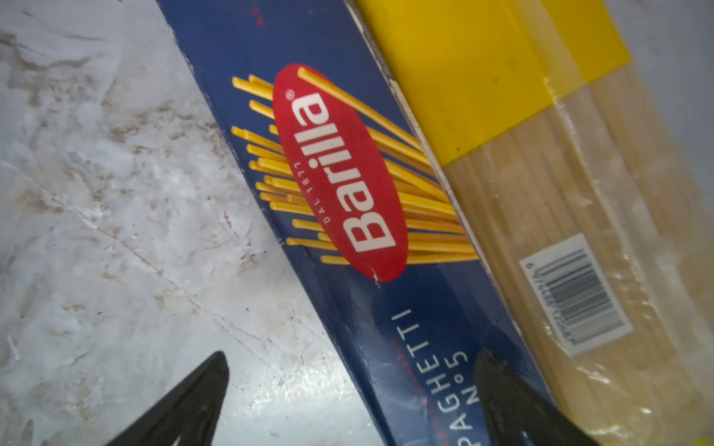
The distance from the fingertips to the yellow-ended bag at column 541, row 201 is 4 inches.
